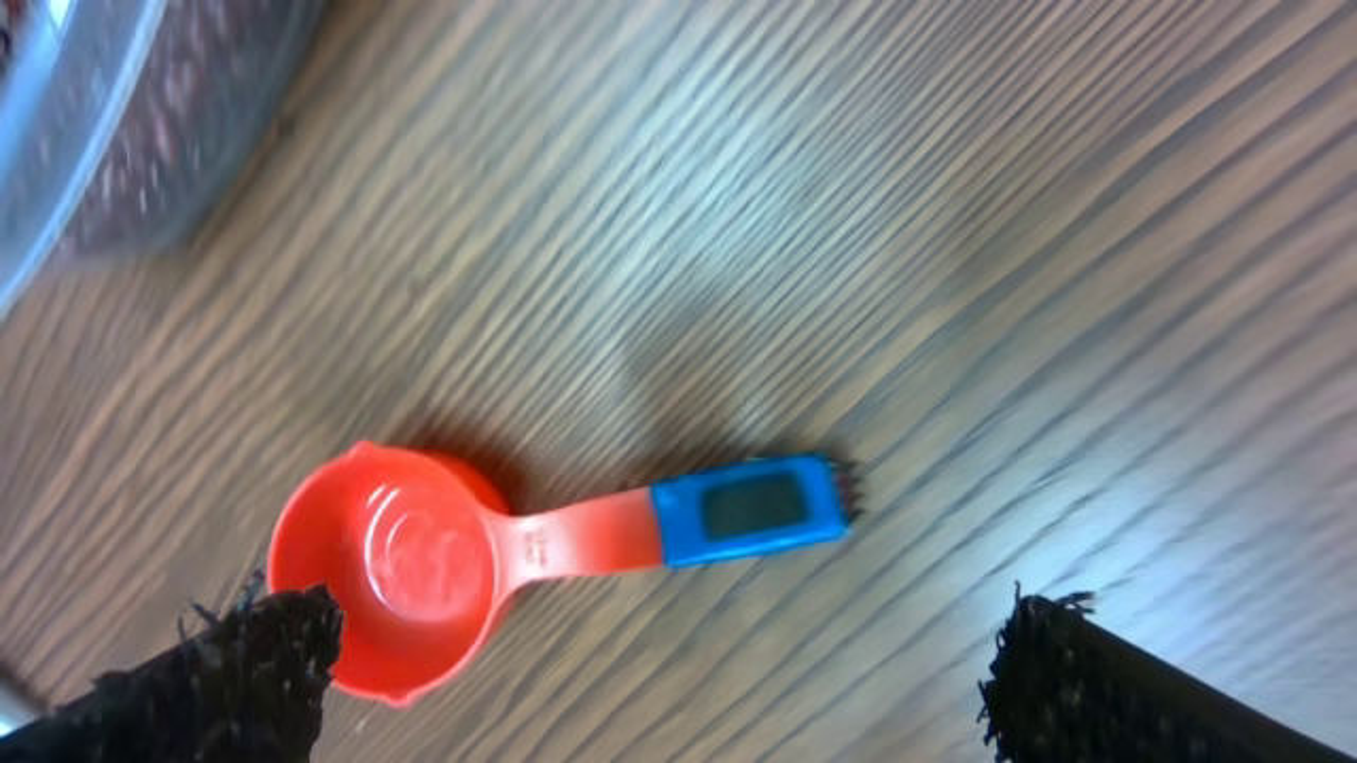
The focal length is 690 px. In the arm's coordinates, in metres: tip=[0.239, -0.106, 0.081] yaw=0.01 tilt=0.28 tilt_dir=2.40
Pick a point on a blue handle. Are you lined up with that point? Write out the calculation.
Blue handle: pixel (751, 511)
Where the gripper would land: (747, 430)
Gap right in the picture ≈ 0.003 m
Gap up in the picture ≈ -0.017 m
Picture right, in the arm's axes = (cos(yaw), sin(yaw)) = (cos(0.01), sin(0.01)) = (1.000, 0.010)
Picture up, in the arm's axes = (-sin(yaw), cos(yaw)) = (-0.010, 1.000)
Move = gap right × picture right + gap up × picture up = 0.003 × (1.000, 0.010) + (-0.017) × (-0.010, 1.000) = (0.003, -0.017) m
Goal = tip + move = (0.239, -0.106) + (0.003, -0.017) = (0.242, -0.123) m
Length of the move = √(0.003² + (-0.017)²) = 0.017 m
Lined up (within 0.02 m)? 0.017 < 0.02, so yes
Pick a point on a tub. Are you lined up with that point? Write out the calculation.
Tub: pixel (85, 107)
Where the gripper would land: (747, 430)
Gap right in the picture ≈ -0.117 m
Gap up in the picture ≈ 0.075 m
Picture right, in the arm's axes = (cos(yaw), sin(yaw)) = (cos(0.01), sin(0.01)) = (1.000, 0.010)
Picture up, in the arm's axes = (-sin(yaw), cos(yaw)) = (-0.010, 1.000)
Move = gap right × picture right + gap up × picture up = -0.117 × (1.000, 0.010) + 0.075 × (-0.010, 1.000) = (-0.118, 0.074) m
Goal = tip + move = (0.239, -0.106) + (-0.118, 0.074) = (0.121, -0.032) m
Length of the move = √((-0.118)² + 0.074²) = 0.139 m
Lined up (within 0.02 m)? 0.139 ≥ 0.02, so no
